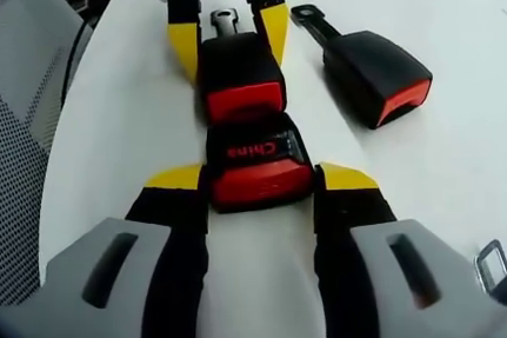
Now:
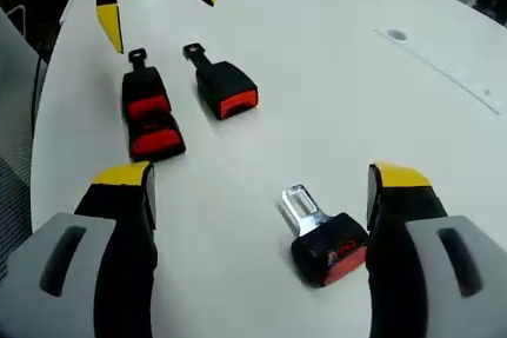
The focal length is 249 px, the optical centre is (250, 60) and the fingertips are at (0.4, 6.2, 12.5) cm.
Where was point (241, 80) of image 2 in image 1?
[410, 65]
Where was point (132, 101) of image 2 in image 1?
[216, 89]
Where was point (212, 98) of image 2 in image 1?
[366, 94]
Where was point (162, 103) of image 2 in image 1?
[275, 97]
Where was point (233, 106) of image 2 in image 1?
[397, 107]
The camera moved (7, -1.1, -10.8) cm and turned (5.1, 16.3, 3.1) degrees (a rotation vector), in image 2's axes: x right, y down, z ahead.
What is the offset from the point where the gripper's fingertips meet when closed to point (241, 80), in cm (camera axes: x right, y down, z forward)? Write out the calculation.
Match in image 1: (410, 65)
Lens distortion: too large to triangulate
Depth by eye ≈ 26.6 cm
Right of the camera = (x - centre x) × depth / focal length = (241 - 250) × 26.6 / 249 = -1.0 cm
Down from the camera = (y - centre y) × depth / focal length = (80 - 60) × 26.6 / 249 = 2.1 cm
Offset = (right, down, depth) - fingertips = (-1.0, 2.1, 26.6) - (0.4, 6.2, 12.5) = (-1.4, -4.1, 14.1) cm
Would closing now pinch that exact spot? no
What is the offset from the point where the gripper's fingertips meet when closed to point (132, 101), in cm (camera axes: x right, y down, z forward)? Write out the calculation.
Match in image 1: (216, 89)
Lens distortion: too large to triangulate
Depth by eye ≈ 23.2 cm
Right of the camera ≈ -12.1 cm
Down from the camera ≈ 4.3 cm
Offset = (right, down, depth) - fingertips = (-12.1, 4.3, 23.2) - (0.4, 6.2, 12.5) = (-12.5, -1.9, 10.7) cm
Would closing now pinch that exact spot? no
